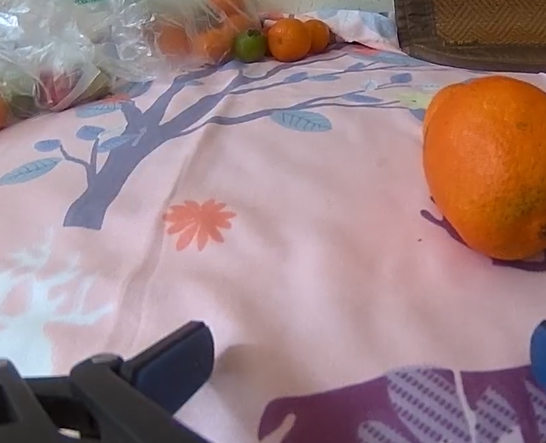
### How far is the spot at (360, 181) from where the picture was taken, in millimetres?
The spot at (360, 181) sits about 238 millimetres away.

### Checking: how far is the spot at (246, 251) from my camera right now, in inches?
Maybe 8.1 inches.

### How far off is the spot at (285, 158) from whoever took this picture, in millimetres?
Looks like 264 millimetres.

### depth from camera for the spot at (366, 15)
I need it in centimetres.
Depth: 43.6 centimetres.

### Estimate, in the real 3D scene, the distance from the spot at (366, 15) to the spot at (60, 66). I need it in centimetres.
I'd say 27.4 centimetres.

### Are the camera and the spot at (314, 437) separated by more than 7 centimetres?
yes

